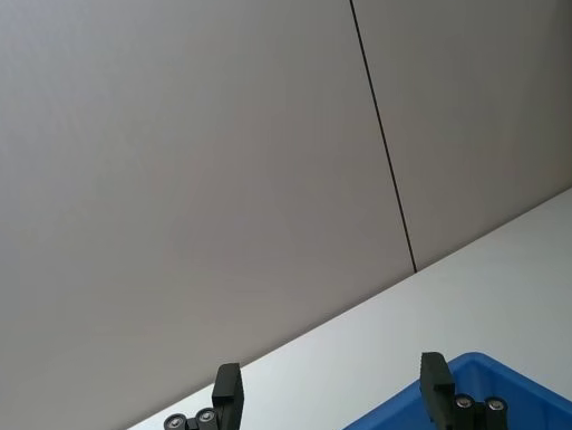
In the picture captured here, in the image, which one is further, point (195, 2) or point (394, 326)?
point (394, 326)

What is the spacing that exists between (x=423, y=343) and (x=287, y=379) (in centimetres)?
15.8

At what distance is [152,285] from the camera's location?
1.626 feet

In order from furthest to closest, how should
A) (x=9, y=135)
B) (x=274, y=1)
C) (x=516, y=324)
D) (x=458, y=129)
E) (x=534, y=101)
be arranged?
(x=534, y=101)
(x=458, y=129)
(x=274, y=1)
(x=516, y=324)
(x=9, y=135)

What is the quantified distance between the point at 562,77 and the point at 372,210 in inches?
16.43

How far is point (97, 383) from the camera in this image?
483 millimetres

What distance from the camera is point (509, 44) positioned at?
0.653m

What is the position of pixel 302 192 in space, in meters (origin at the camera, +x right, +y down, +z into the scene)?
(0.021, -0.028, 0.556)

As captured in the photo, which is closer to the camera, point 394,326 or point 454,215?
point 394,326

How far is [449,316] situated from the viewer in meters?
0.513

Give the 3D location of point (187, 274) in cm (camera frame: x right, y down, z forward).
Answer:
(-11.3, 6.8, 51.1)

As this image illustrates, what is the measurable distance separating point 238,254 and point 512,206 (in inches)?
18.47

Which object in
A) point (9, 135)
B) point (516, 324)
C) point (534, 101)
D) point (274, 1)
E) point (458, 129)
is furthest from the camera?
point (534, 101)

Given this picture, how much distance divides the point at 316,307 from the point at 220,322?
0.428ft

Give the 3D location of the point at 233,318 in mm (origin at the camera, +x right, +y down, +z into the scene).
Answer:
(-64, 127, 539)

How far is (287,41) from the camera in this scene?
525mm

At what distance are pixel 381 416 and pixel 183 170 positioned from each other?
0.326 meters

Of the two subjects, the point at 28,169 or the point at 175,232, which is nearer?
the point at 28,169

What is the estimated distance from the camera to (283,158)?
1.771 feet

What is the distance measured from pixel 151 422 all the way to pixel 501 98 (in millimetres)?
655

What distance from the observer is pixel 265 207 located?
0.539 meters

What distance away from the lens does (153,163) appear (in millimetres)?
483

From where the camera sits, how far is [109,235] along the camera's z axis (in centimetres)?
47.2
